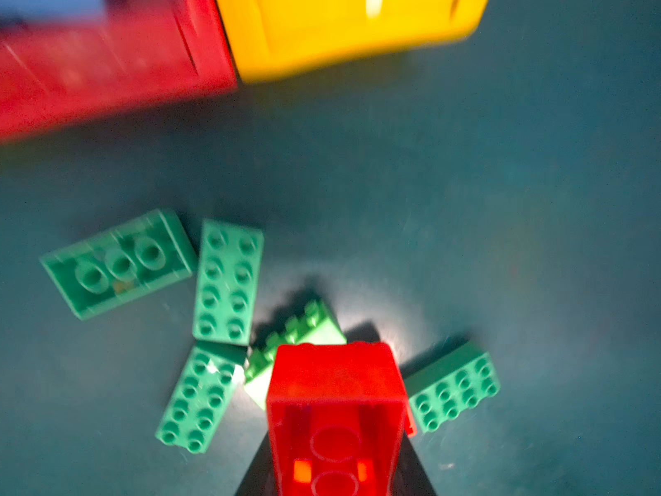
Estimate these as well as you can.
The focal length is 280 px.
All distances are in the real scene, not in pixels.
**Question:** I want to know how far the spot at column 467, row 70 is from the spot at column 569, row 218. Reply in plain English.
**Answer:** The estimated distance from the spot at column 569, row 218 to the spot at column 467, row 70 is 5.1 in.

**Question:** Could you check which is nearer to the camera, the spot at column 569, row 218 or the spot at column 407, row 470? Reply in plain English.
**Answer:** For the spot at column 569, row 218 versus the spot at column 407, row 470, closer to the camera is the spot at column 407, row 470.

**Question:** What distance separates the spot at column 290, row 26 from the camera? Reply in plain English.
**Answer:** The camera sees the spot at column 290, row 26 at a depth of 4.7 in.

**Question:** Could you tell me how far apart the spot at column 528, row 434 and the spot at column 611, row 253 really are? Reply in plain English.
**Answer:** The real-world distance between the spot at column 528, row 434 and the spot at column 611, row 253 is approximately 6.3 in.

